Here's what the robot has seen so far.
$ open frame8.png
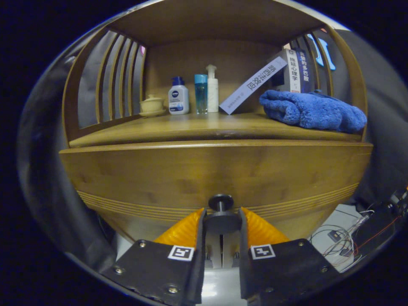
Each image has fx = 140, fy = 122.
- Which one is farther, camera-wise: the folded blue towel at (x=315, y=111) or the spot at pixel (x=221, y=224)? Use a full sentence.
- The folded blue towel at (x=315, y=111) is the more distant one.
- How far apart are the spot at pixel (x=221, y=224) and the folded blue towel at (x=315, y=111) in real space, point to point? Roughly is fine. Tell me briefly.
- Straight line: 0.19 m.
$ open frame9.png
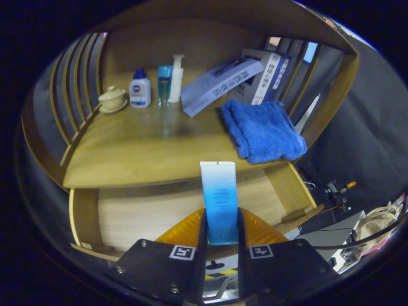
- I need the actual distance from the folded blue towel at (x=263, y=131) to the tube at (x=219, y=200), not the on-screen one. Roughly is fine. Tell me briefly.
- Approximately 0.19 m.
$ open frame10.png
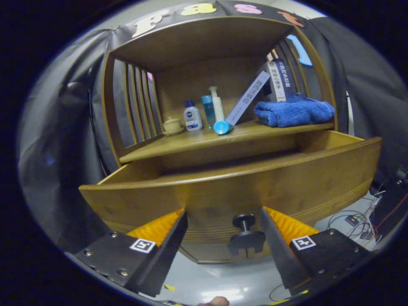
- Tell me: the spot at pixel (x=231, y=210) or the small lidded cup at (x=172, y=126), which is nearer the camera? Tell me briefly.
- The spot at pixel (x=231, y=210), I think.
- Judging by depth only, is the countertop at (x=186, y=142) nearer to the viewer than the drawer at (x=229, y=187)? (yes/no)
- no
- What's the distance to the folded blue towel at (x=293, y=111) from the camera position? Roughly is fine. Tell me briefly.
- Depth: 0.23 m.
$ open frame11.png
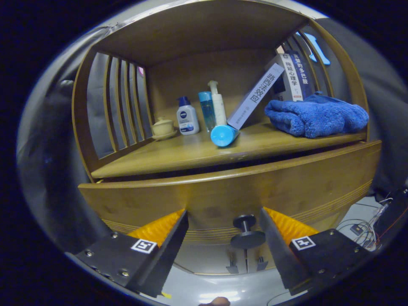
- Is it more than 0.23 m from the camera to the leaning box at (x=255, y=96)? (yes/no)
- yes
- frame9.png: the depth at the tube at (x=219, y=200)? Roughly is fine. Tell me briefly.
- Close to 0.13 m.
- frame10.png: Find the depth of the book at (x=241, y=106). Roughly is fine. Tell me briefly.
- 0.41 m or so.
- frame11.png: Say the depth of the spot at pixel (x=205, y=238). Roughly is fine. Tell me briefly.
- I'd say 0.15 m.
